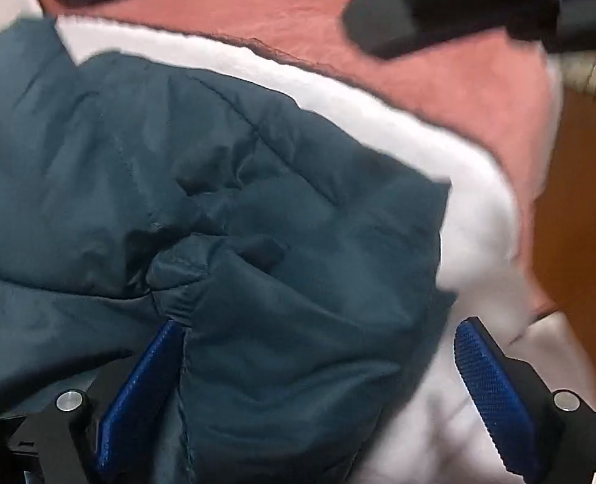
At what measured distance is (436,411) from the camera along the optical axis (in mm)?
143

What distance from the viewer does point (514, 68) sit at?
406mm

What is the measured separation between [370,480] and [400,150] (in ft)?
0.744

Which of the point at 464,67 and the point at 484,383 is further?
the point at 464,67

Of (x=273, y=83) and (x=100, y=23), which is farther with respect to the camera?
(x=100, y=23)

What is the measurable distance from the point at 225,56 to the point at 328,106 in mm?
171

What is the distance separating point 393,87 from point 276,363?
315 millimetres

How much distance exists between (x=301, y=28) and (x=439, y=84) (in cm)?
20.6

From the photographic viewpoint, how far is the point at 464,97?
1.129 ft

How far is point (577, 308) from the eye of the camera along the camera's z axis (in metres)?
0.807

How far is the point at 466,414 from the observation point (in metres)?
0.140

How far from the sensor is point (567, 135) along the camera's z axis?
1.202 meters

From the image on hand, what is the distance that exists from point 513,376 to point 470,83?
1.259 feet

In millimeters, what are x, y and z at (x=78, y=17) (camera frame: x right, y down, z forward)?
(-530, -519, 665)

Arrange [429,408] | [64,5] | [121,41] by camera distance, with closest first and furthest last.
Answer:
[429,408] → [121,41] → [64,5]

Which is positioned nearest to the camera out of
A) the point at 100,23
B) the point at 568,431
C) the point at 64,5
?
the point at 568,431

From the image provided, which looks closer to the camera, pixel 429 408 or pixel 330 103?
pixel 429 408

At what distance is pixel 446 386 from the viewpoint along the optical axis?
148mm

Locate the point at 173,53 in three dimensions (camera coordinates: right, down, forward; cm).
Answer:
(-16.1, -23.5, 41.8)

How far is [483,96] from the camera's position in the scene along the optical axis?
13.76 inches

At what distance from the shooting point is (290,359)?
117 mm

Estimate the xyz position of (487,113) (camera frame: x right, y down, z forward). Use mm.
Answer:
(189, -128, 330)

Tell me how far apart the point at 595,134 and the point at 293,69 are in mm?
1559
